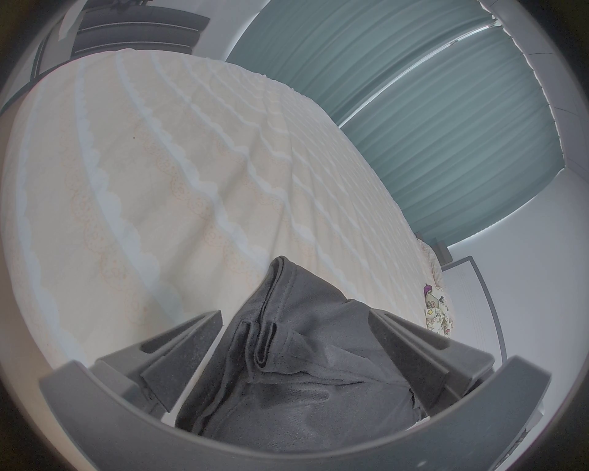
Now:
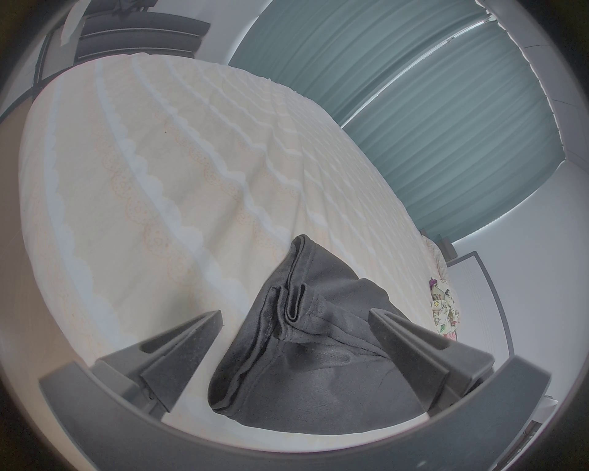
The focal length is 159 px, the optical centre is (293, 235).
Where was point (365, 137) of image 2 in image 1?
[364, 137]
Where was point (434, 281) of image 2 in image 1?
[429, 288]
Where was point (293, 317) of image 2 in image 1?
[261, 361]
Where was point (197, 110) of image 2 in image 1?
[174, 109]
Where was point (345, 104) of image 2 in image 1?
[344, 103]
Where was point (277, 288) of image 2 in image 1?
[247, 323]
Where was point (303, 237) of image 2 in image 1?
[282, 260]
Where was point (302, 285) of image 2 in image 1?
[274, 324]
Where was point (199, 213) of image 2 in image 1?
[160, 236]
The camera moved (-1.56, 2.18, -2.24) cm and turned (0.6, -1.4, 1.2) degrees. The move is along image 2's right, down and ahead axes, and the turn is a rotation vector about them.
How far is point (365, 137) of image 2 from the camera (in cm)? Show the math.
Match in image 1: (364, 137)
Lens distortion: too large to triangulate
Estimated depth ≈ 126.7 cm
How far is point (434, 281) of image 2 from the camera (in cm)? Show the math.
Match in image 1: (429, 288)
Lens distortion: too large to triangulate
Estimated depth ≈ 63.0 cm
